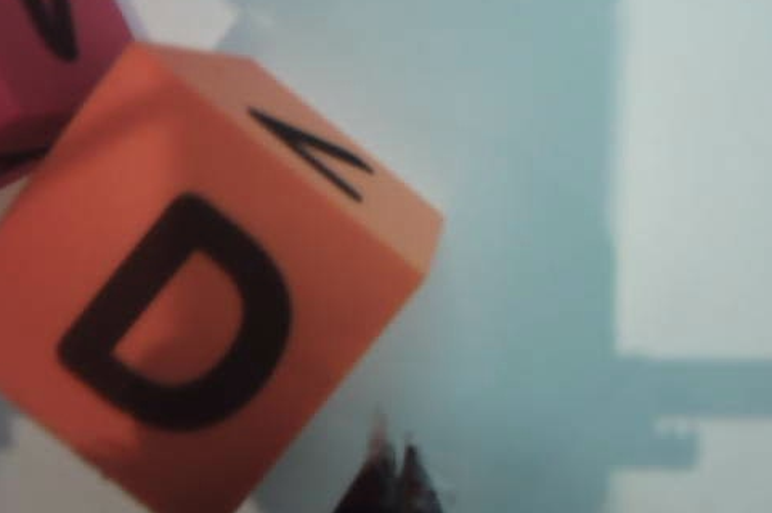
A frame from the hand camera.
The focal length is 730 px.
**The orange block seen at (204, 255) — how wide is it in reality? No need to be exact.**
Edge to edge, the orange block seen at (204, 255) spans 0.05 m.

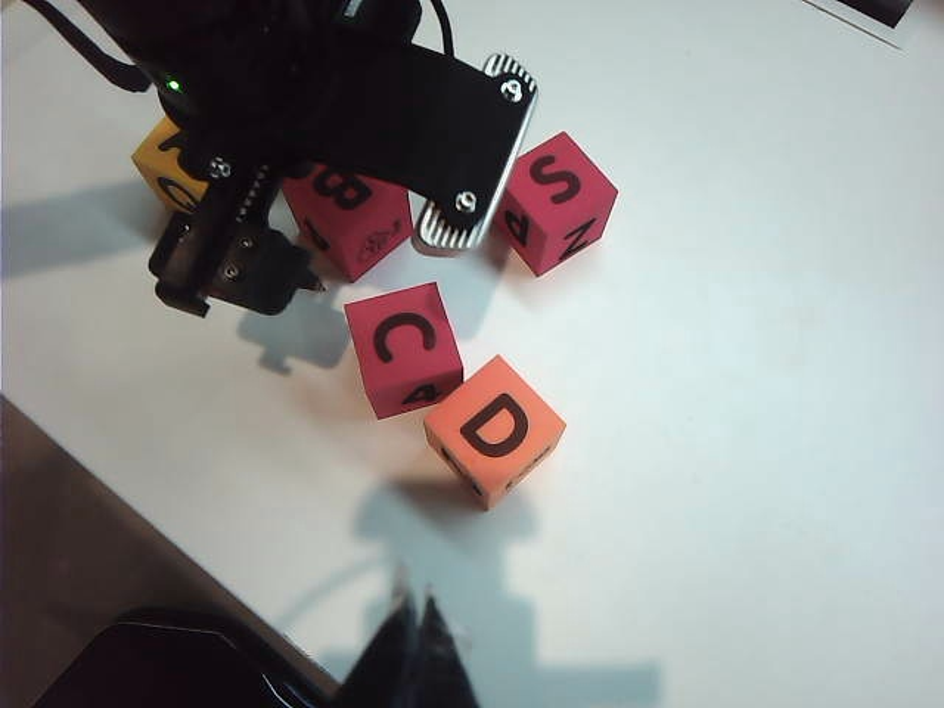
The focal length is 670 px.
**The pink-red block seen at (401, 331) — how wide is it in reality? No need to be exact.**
Edge to edge, the pink-red block seen at (401, 331) spans 0.05 m.

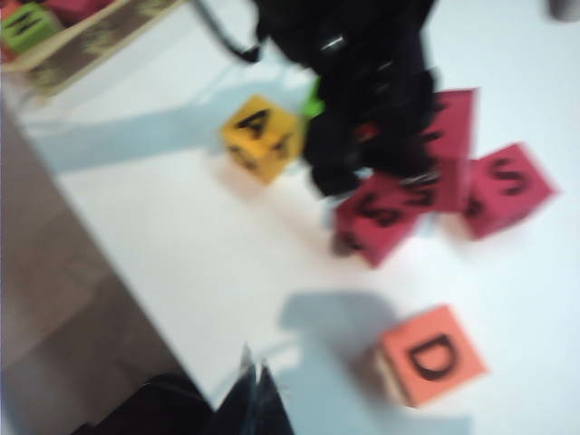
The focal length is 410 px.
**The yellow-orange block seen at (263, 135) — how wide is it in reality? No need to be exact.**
Edge to edge, the yellow-orange block seen at (263, 135) spans 0.06 m.

